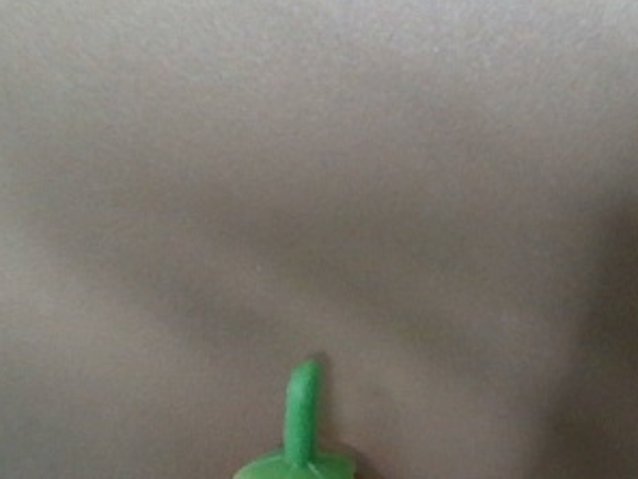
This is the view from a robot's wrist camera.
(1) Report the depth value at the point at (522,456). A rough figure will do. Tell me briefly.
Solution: Depth: 145 millimetres.
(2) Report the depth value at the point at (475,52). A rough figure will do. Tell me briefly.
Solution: Depth: 128 millimetres.
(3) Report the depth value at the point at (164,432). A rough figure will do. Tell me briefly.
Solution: Depth: 153 millimetres.
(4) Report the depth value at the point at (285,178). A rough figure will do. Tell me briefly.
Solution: Depth: 137 millimetres.
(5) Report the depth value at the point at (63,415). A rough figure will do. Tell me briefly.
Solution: Depth: 154 millimetres.
